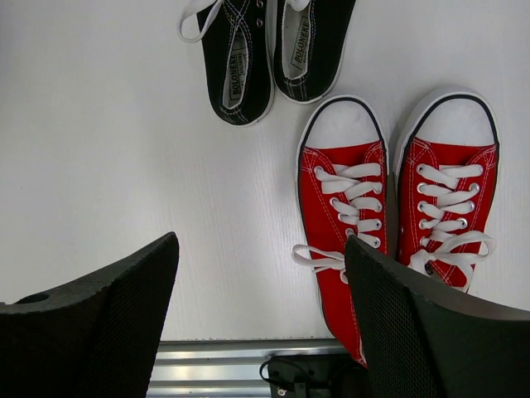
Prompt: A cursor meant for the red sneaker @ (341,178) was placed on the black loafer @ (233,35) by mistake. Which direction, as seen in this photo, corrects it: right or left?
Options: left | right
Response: right

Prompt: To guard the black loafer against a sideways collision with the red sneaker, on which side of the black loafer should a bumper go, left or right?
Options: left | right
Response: right

